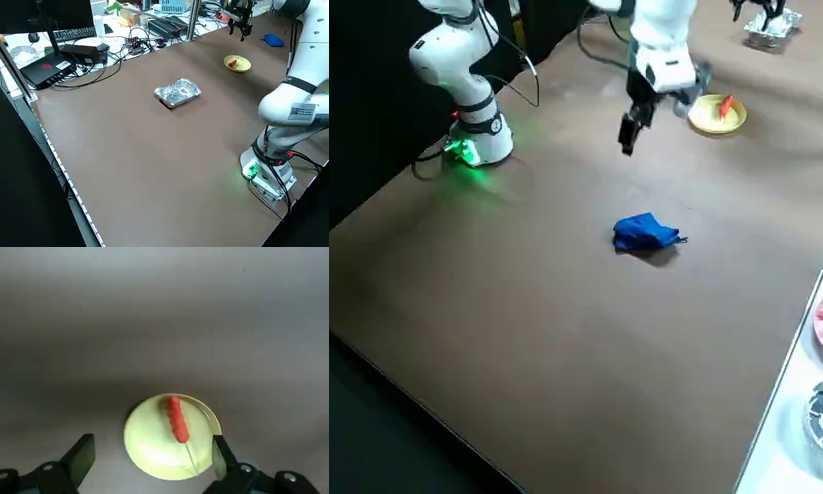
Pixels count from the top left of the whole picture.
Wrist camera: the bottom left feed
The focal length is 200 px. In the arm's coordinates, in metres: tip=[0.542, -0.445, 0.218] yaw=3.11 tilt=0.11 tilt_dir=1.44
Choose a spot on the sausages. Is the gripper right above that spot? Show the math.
Sausages: pixel (177, 419)
Where the gripper would land: (164, 372)
Gap right in the image ≈ 0.025 m
Gap up in the image ≈ -0.079 m
Image right, in the arm's axes = (cos(yaw), sin(yaw)) = (cos(3.11), sin(3.11)) = (-1.000, 0.032)
Image up, in the arm's axes = (-sin(yaw), cos(yaw)) = (-0.032, -1.000)
Move = gap right × image right + gap up × image up = 0.025 × (-1.000, 0.032) + (-0.079) × (-0.032, -1.000) = (-0.022, 0.080) m
Goal = tip + move = (0.542, -0.445) + (-0.022, 0.080) = (0.520, -0.365) m
Distance to move = √((-0.022)² + 0.080²) = 0.083 m
Lined up (within 0.02 m)? 0.083 ≥ 0.02, so no
